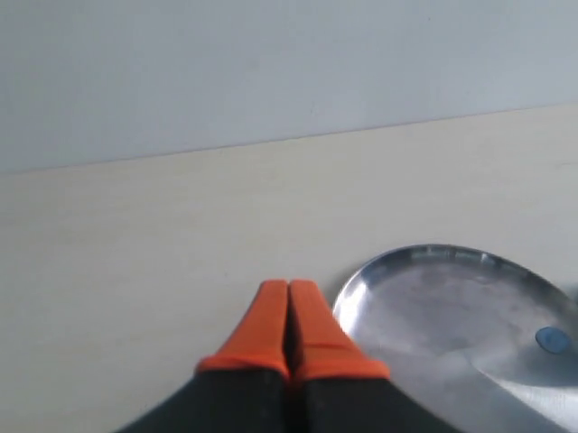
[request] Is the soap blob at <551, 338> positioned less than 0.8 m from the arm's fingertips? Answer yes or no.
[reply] Yes.
